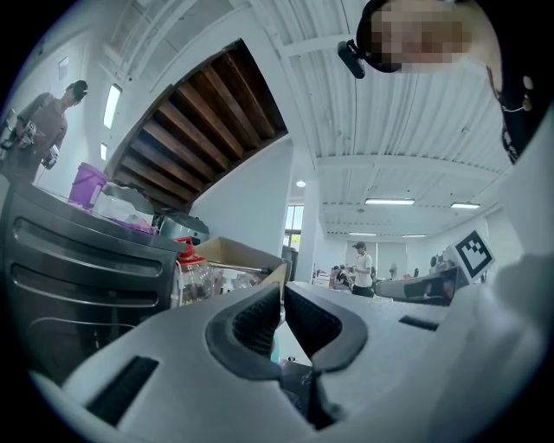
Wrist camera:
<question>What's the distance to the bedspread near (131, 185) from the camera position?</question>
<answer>I can't find the bedspread in this picture.</answer>
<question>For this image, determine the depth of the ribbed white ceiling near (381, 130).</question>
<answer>126 cm</answer>
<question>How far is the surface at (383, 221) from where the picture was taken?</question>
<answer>369 cm</answer>
